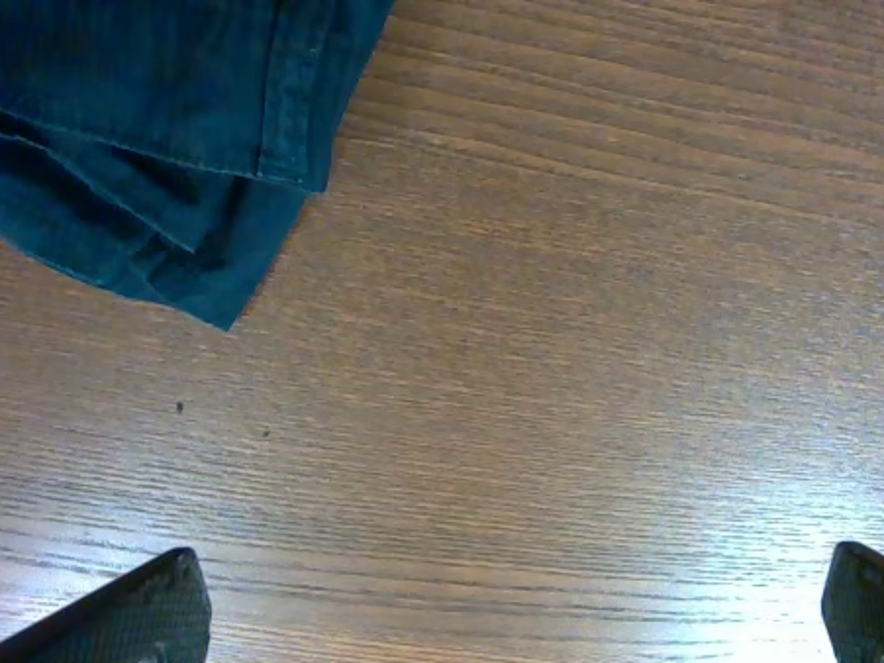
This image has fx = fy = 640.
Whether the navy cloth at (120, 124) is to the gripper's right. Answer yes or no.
no
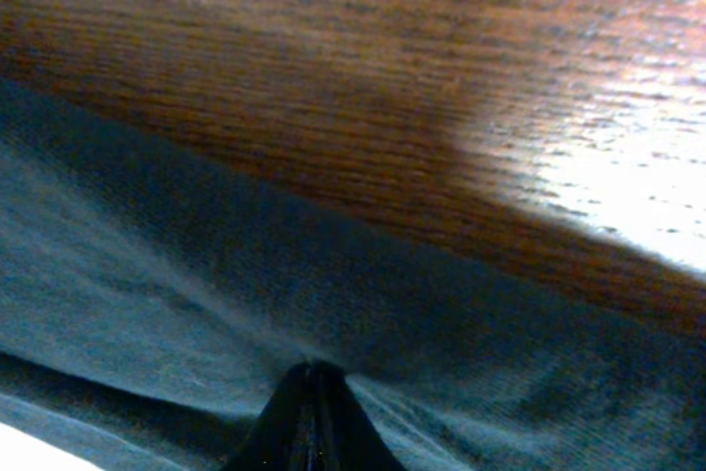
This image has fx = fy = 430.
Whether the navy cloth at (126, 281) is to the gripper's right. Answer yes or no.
no
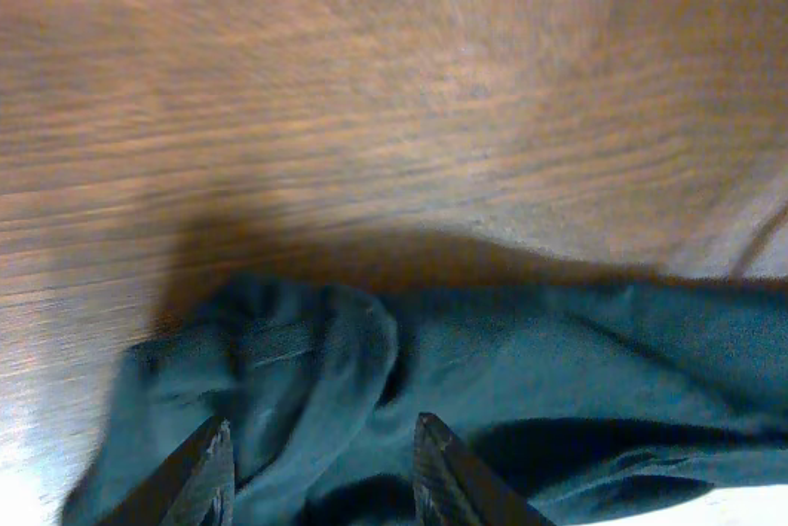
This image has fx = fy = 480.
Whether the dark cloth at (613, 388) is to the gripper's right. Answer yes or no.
yes
